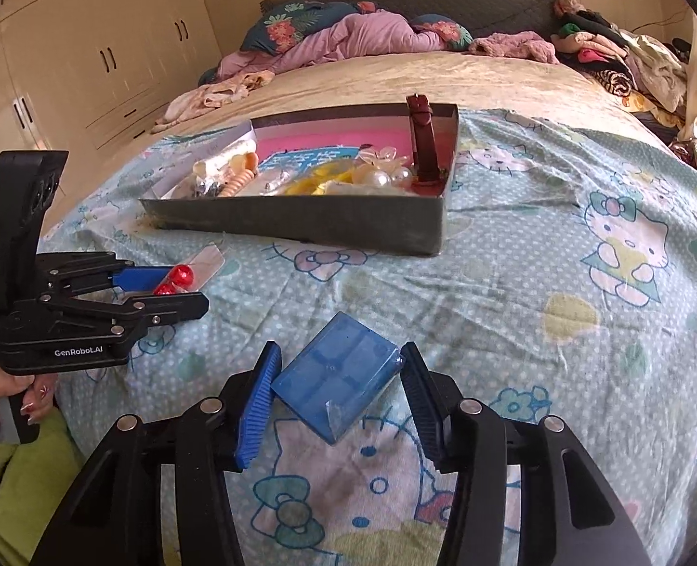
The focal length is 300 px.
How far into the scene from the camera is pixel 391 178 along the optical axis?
208 mm

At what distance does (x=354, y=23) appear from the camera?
1013 millimetres

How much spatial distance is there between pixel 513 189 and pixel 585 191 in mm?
64

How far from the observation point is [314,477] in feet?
0.364

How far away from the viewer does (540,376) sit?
112 millimetres

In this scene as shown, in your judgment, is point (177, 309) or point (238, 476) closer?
point (238, 476)

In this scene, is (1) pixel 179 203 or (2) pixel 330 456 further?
(1) pixel 179 203

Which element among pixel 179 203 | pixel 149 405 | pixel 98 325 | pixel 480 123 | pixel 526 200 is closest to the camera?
pixel 98 325

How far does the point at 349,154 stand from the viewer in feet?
0.941

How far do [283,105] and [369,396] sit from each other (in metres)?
0.654

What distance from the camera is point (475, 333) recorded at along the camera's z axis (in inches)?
5.35

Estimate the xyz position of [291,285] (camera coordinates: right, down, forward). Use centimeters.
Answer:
(-3.5, 0.1, 18.2)

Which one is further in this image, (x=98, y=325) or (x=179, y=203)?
(x=179, y=203)

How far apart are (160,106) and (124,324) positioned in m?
2.639

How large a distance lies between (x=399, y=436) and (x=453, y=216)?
0.149 m

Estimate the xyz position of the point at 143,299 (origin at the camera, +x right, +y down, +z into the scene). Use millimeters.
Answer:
(-116, 10, 139)

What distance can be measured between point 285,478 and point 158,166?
0.563 meters

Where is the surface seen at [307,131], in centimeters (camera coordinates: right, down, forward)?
(-5.5, -20.7, 36.6)

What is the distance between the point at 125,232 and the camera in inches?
11.11

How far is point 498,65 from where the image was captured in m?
0.712

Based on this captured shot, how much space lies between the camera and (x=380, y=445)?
0.380 ft

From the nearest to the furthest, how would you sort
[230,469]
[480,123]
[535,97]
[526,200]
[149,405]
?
[230,469] < [149,405] < [526,200] < [480,123] < [535,97]

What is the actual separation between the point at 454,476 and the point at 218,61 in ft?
10.801
